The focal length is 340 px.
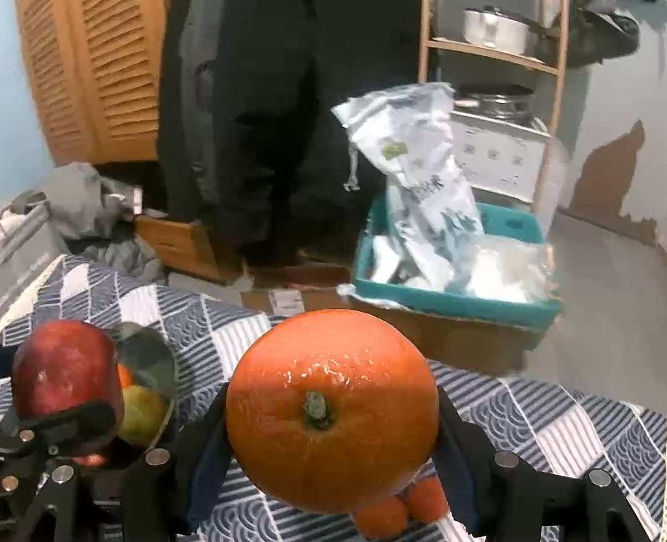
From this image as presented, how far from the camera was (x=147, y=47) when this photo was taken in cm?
56.9

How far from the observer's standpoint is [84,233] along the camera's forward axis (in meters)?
0.776

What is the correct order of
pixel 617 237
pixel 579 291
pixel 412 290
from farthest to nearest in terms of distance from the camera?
pixel 617 237 → pixel 579 291 → pixel 412 290

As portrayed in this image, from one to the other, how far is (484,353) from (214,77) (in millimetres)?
680

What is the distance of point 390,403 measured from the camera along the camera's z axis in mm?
76

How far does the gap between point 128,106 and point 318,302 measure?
710 mm

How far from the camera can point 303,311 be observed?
78.0cm

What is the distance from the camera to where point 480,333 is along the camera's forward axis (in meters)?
0.531

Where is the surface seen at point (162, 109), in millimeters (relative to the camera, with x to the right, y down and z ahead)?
(-355, -347, 601)

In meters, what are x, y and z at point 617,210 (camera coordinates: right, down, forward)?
(1.361, -0.335, 1.217)

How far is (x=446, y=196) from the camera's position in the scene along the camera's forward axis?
0.600 metres

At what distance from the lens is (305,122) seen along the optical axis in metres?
0.574

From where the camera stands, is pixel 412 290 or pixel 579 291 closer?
pixel 412 290

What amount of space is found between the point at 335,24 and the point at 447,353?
2.004 ft

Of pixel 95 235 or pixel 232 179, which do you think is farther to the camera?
pixel 95 235

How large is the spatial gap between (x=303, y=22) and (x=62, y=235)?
2.657ft

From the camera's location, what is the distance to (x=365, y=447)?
7.1cm

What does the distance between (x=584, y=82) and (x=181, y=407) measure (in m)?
1.181

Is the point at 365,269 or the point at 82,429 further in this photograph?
the point at 365,269

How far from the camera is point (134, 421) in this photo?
0.284 m

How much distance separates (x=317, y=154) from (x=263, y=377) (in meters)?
0.601

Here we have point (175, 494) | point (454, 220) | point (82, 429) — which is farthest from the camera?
point (454, 220)

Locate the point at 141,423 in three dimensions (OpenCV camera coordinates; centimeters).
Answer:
(-19.7, 15.1, 28.6)
